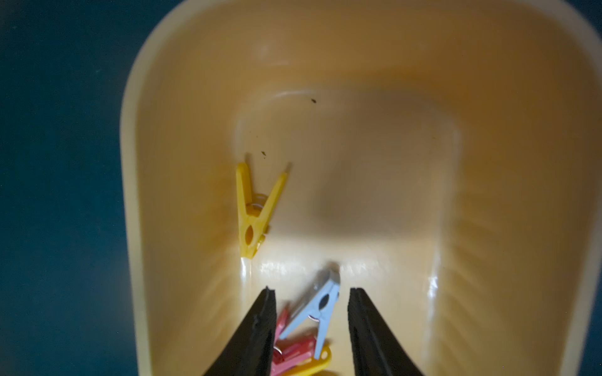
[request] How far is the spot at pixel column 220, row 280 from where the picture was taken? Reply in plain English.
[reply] From the viewpoint of this photo, the spot at pixel column 220, row 280 is 0.144m away.
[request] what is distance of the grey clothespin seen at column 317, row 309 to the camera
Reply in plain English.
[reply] The camera sees the grey clothespin seen at column 317, row 309 at a depth of 0.145m.
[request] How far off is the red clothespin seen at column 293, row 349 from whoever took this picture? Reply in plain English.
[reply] Along the camera's viewing axis, the red clothespin seen at column 293, row 349 is 0.151m out.
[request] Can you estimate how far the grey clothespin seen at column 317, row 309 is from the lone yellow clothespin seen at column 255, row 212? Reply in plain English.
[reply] A straight line from the lone yellow clothespin seen at column 255, row 212 to the grey clothespin seen at column 317, row 309 would be 0.075m long.
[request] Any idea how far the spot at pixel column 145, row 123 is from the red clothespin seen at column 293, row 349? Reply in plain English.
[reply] The real-world distance between the spot at pixel column 145, row 123 and the red clothespin seen at column 293, row 349 is approximately 0.158m.
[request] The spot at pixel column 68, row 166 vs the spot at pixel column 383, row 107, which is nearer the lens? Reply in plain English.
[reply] Of the spot at pixel column 68, row 166 and the spot at pixel column 383, row 107, the camera is closer to the spot at pixel column 383, row 107.
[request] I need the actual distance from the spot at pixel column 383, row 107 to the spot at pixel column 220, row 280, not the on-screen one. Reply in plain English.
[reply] The Euclidean distance from the spot at pixel column 383, row 107 to the spot at pixel column 220, row 280 measures 0.151m.
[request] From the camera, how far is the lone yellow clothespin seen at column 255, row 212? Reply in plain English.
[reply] Seen from the camera, the lone yellow clothespin seen at column 255, row 212 lies at a depth of 0.142m.
